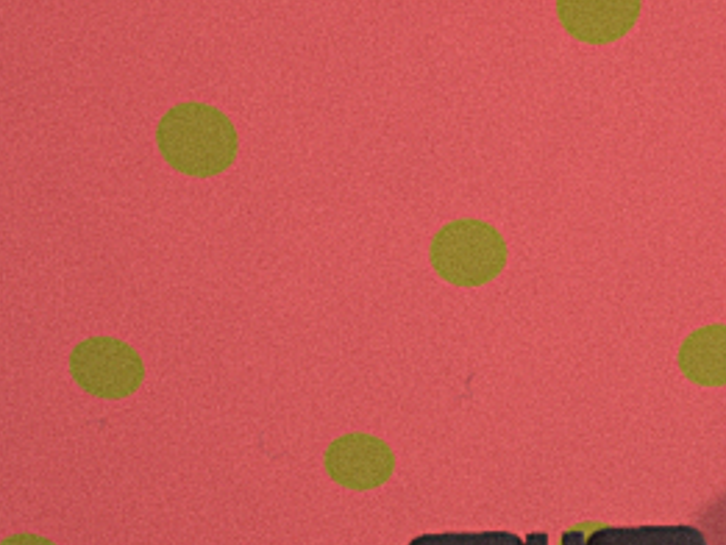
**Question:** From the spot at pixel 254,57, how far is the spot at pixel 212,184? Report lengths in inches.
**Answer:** 1.1

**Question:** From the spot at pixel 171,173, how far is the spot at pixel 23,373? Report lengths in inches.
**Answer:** 2.3

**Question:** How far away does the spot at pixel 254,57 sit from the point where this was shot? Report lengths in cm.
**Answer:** 24.5

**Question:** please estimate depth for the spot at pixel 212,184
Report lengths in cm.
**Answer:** 25.9

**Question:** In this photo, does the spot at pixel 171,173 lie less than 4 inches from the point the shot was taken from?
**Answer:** No.

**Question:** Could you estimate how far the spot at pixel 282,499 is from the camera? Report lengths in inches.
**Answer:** 11.6

